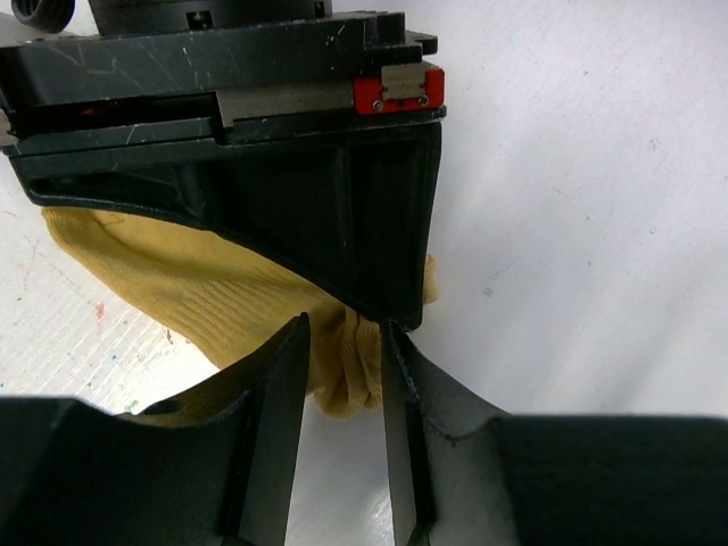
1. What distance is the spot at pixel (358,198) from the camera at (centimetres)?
12.4 centimetres from the camera.
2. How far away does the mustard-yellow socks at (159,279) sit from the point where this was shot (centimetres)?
Roughly 16.0 centimetres.
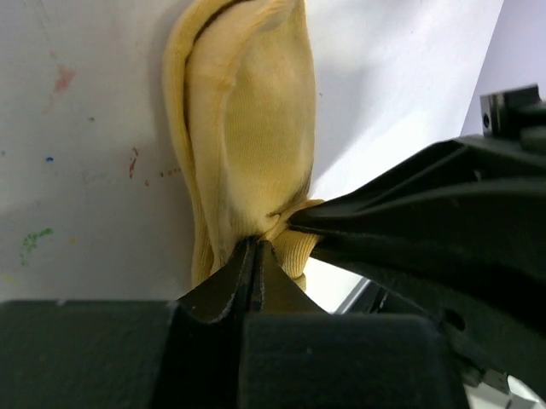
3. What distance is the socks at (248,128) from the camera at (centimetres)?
11.8 centimetres from the camera.
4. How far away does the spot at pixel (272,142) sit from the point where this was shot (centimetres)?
Roughly 12.8 centimetres.
